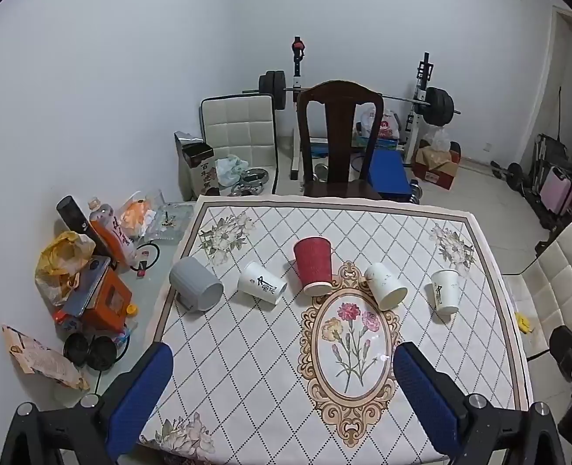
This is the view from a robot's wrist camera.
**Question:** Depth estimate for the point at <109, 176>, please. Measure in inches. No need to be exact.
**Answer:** 28 inches

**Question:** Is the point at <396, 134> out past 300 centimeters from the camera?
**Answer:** No

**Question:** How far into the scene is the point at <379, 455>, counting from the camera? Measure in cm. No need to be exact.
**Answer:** 33 centimeters

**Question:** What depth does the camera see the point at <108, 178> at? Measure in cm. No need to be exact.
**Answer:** 70 centimeters

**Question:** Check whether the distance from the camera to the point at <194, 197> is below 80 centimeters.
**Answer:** No

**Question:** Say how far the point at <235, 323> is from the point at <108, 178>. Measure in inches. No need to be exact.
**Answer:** 24 inches

